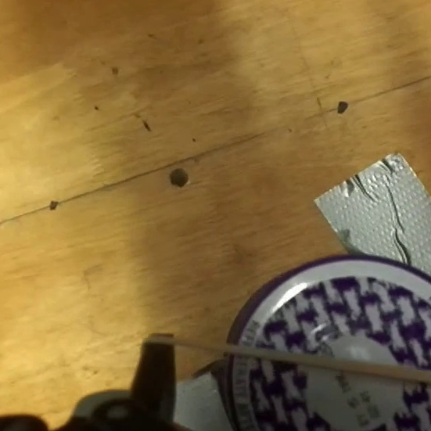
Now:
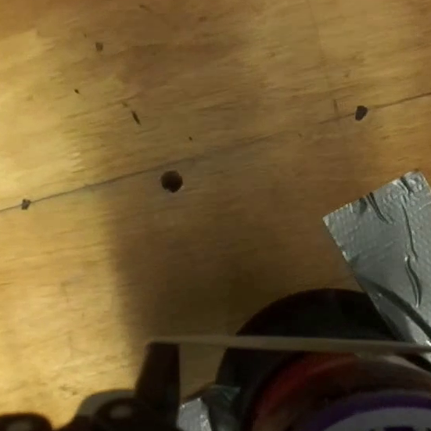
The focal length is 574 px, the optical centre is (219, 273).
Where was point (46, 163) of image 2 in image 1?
[70, 169]
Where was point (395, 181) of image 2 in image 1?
[377, 163]
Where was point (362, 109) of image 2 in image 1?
[343, 104]
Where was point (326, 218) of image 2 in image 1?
[317, 200]
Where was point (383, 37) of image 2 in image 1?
[357, 44]
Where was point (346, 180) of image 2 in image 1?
[332, 165]
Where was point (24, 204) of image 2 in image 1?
[52, 205]
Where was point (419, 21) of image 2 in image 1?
[387, 28]
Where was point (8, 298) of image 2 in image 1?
[37, 288]
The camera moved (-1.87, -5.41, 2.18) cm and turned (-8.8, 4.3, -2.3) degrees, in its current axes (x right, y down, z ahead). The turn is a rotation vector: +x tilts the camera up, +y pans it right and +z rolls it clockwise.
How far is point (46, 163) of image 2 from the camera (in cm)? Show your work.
Match in image 1: (70, 169)
Lens distortion: small
With the camera's turn undone = (70, 169) rotated by (8.8, -4.3, 2.3) degrees = (22, 64)
Parallax in y = 64 - 163 = -99 px
Pixels from centre = 64 - 273 = -209 px
Depth = (focal length × move down - pixels from centre × move ahead) / parallax = (574 × (-5.41) - (-209) × 2.18) / (-99) = (-3105.34 - (-455.62)) / (-99) = -2649.72 / (-99) = 26.8 cm
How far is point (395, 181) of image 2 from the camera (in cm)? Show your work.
Match in image 1: (377, 163)
Lens distortion: small
With the camera's turn undone = (377, 163) rotated by (8.8, -4.3, 2.3) degrees = (343, 77)
Parallax in y = 77 - 181 = -104 px
Pixels from centre = 77 - 273 = -196 px
Depth = (focal length × move down - pixels from centre × move ahead) / parallax = (574 × (-5.41) - (-196) × 2.18) / (-104) = (-3105.34 - (-427.28)) / (-104) = -2678.06 / (-104) = 25.8 cm
